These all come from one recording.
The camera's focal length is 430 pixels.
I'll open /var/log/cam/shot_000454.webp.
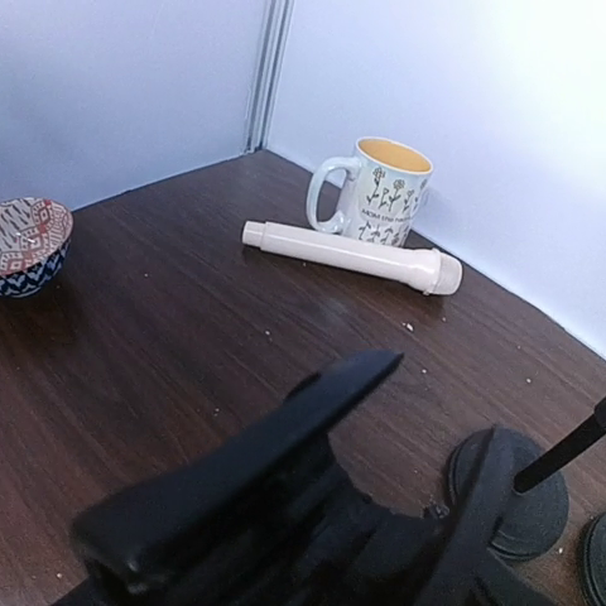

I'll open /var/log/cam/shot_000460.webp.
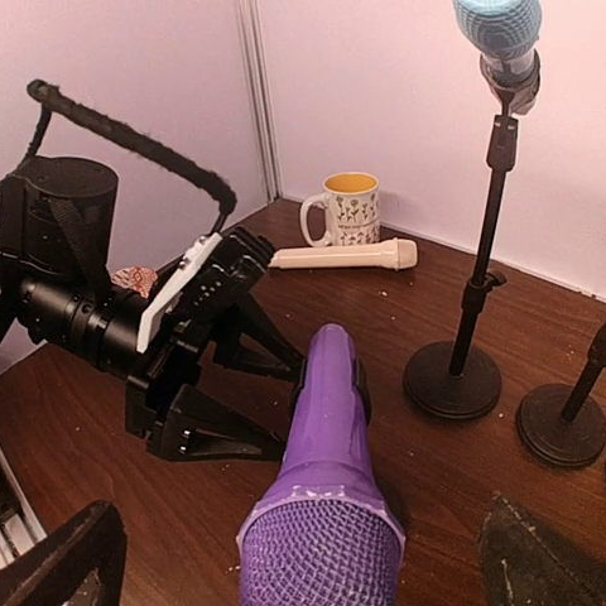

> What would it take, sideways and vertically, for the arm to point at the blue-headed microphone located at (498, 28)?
right by 90 mm, then up by 139 mm
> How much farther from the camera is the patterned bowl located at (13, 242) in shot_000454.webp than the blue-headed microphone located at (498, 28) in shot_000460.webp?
207 mm
